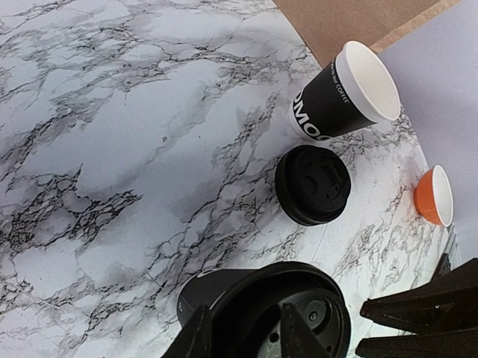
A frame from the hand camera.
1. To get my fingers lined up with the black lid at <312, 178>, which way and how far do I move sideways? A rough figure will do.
For the black lid at <312, 178>: 7 cm to the right.
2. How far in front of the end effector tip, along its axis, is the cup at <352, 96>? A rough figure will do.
About 15 cm along the axis.
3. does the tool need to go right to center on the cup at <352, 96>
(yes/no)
yes
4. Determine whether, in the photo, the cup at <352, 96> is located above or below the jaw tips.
In the photo, the cup at <352, 96> is above the jaw tips.
